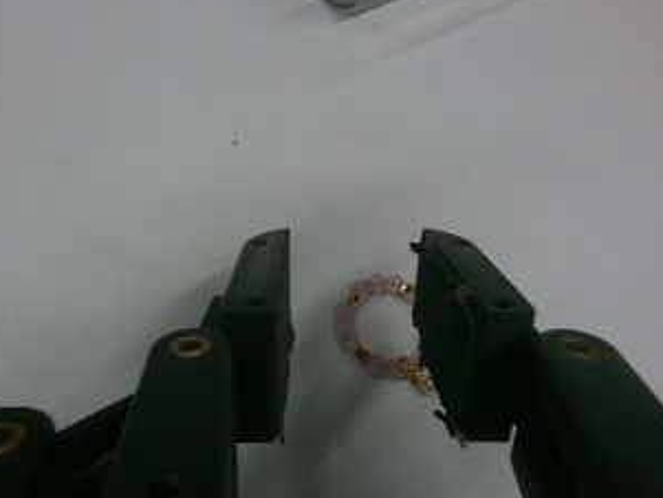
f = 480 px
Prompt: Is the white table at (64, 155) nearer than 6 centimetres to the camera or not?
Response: no

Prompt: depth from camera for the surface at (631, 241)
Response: The surface at (631, 241) has a depth from the camera of 14 centimetres.

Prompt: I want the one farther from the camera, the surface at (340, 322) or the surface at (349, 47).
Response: Of the surface at (340, 322) and the surface at (349, 47), the camera is farther from the surface at (349, 47).

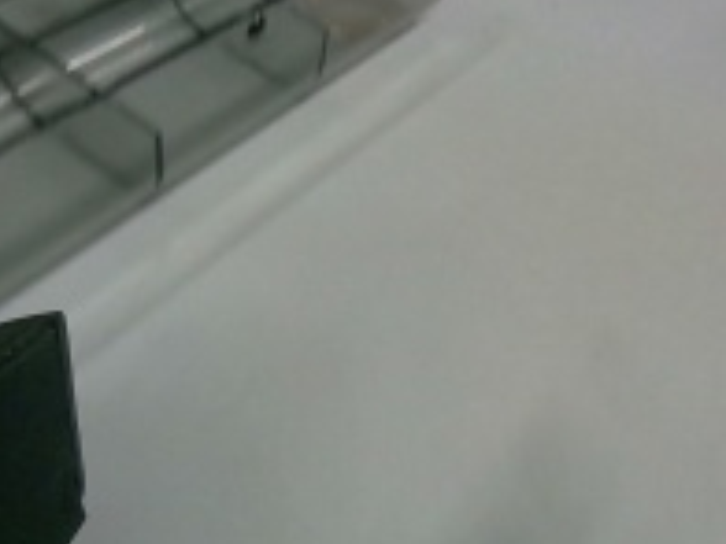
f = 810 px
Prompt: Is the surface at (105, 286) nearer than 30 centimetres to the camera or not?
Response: yes

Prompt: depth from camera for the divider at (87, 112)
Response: The divider at (87, 112) has a depth from the camera of 16 centimetres.

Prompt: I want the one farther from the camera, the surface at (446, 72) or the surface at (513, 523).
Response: Of the surface at (446, 72) and the surface at (513, 523), the camera is farther from the surface at (446, 72).

